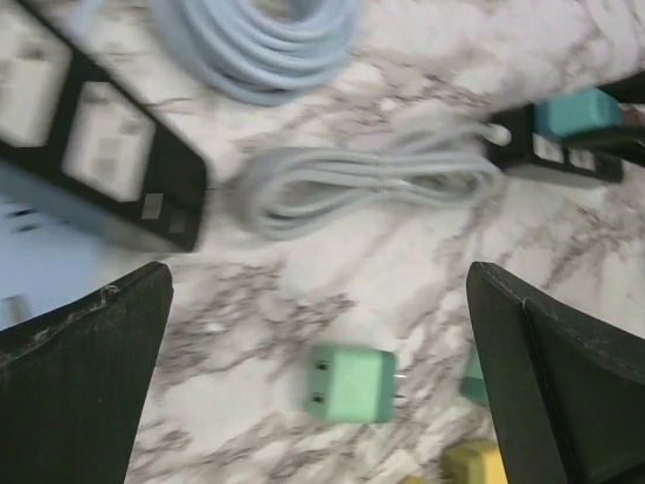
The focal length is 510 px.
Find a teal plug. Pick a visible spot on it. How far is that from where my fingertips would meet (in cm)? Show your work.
Where the fingertips would meet: pixel (321, 273), depth ≈ 14.9 cm
Teal plug: pixel (353, 372), depth ≈ 28.7 cm
Forward = object depth − fingertip depth = 28.7 − 14.9 = 13.8 cm
Right of the fingertips ≈ 1.1 cm
Down from the fingertips ≈ 7.3 cm
Total distance = √(forward² + right² + down²) = √(13.8² + 1.1² + 7.3²) = 15.7 cm
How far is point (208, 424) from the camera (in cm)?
26.6
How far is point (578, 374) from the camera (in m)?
0.083
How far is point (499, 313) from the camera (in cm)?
12.3
